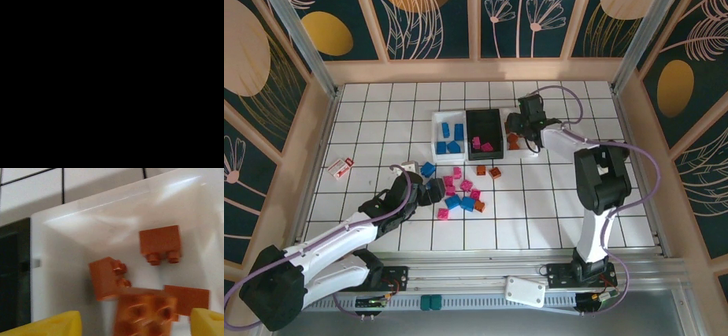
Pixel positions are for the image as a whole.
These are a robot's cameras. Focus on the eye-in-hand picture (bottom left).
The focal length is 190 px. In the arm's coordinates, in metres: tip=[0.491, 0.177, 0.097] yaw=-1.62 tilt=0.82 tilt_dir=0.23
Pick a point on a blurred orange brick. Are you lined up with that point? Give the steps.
Blurred orange brick: at (144, 323)
Going straight down, the gripper lands at: (148, 318)
Gap right in the image ≈ -0.003 m
Gap up in the image ≈ -0.003 m
Image right, in the arm's axes = (cos(yaw), sin(yaw)) = (cos(-1.62), sin(-1.62)) = (-0.049, -0.999)
Image up, in the arm's axes = (-sin(yaw), cos(yaw)) = (0.999, -0.049)
Move = gap right · image right + gap up · image up = -0.003 · (-0.049, -0.999) + (-0.003) · (0.999, -0.049) = (-0.003, 0.003) m
Target = tip + move = (0.491, 0.177) + (-0.003, 0.003) = (0.488, 0.180) m
Length of the move = √((-0.003)² + 0.003²) = 0.004 m
Lined up (within 0.02 m)? 0.004 < 0.02, so yes
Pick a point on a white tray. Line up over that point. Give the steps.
White tray: at (73, 233)
Going straight down, the gripper lands at: (148, 318)
Gap right in the image ≈ -0.051 m
Gap up in the image ≈ 0.060 m
Image right, in the arm's axes = (cos(yaw), sin(yaw)) = (cos(-1.62), sin(-1.62)) = (-0.049, -0.999)
Image up, in the arm's axes = (-sin(yaw), cos(yaw)) = (0.999, -0.049)
Move = gap right · image right + gap up · image up = -0.051 · (-0.049, -0.999) + 0.060 · (0.999, -0.049) = (0.062, 0.048) m
Target = tip + move = (0.491, 0.177) + (0.062, 0.048) = (0.553, 0.225) m
Length of the move = √(0.062² + 0.048²) = 0.078 m
Lined up before the move (within 0.02 m)? 0.078 ≥ 0.02, so no
